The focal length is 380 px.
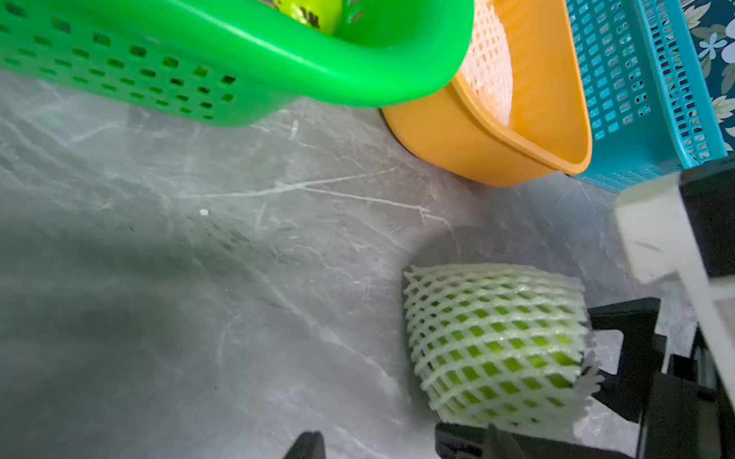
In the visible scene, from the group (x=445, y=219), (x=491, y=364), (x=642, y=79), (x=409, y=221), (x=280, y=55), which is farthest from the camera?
(x=642, y=79)

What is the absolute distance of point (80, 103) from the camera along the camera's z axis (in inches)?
5.72

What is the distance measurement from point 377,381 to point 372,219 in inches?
3.08

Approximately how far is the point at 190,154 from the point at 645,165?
1.145ft

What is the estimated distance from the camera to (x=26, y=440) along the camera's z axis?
11.6cm

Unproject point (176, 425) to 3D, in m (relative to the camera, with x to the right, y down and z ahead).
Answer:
(-0.064, 0.062, 0.136)

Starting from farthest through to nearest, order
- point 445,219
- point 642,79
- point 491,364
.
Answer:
1. point 642,79
2. point 445,219
3. point 491,364

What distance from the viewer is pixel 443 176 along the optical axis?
0.835ft

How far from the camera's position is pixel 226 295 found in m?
0.15

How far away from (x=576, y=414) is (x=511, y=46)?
27.5cm

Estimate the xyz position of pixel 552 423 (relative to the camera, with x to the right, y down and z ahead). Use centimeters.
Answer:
(8.0, 7.9, 15.4)

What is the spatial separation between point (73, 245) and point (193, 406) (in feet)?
0.21

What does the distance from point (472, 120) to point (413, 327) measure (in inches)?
4.09

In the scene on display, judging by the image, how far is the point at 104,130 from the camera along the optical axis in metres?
0.15

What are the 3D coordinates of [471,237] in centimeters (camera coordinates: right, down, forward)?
(7.2, 0.6, 25.7)

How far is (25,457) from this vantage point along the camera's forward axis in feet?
0.38

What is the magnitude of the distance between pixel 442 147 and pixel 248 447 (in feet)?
0.54

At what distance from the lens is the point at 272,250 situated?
171mm

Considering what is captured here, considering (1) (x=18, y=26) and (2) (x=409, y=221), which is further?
(2) (x=409, y=221)

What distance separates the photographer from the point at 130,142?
0.15 meters

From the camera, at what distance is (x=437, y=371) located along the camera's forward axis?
17.4 centimetres

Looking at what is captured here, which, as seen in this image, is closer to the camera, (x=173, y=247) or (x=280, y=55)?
(x=280, y=55)

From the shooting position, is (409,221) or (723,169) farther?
(409,221)
